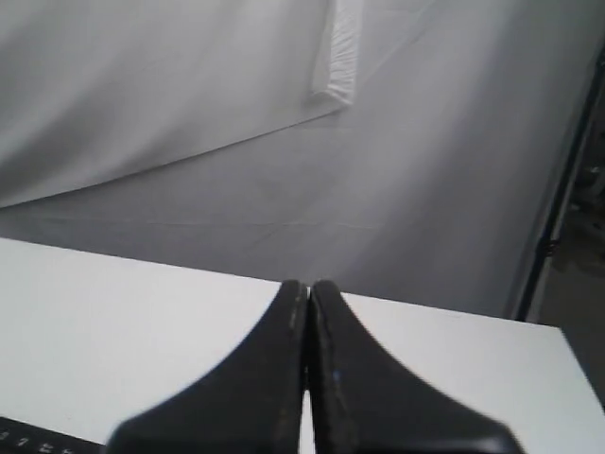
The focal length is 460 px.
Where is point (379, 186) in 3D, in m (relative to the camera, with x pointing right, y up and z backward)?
(0.174, 0.048, -1.043)

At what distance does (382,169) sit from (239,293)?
488 millimetres

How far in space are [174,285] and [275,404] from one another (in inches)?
25.71

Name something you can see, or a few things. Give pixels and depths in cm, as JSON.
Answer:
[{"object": "keyboard", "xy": [33, 438], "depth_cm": 41.5}]

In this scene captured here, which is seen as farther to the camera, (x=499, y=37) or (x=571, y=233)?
(x=571, y=233)

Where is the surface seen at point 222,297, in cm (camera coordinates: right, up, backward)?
(-11.3, -12.7, -66.5)

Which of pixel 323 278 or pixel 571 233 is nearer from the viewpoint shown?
pixel 323 278

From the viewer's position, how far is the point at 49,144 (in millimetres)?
1108

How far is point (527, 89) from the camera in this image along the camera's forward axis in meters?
0.925

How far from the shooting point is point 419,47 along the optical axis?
0.925 m

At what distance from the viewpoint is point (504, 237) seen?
3.409ft

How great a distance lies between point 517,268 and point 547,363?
0.503 metres

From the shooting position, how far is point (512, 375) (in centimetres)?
56.8

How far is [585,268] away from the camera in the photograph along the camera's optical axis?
7.109 ft

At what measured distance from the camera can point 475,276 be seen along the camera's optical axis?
1.082 metres

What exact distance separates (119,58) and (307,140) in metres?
0.440

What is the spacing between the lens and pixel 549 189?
987mm

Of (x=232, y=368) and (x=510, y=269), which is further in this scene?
(x=510, y=269)
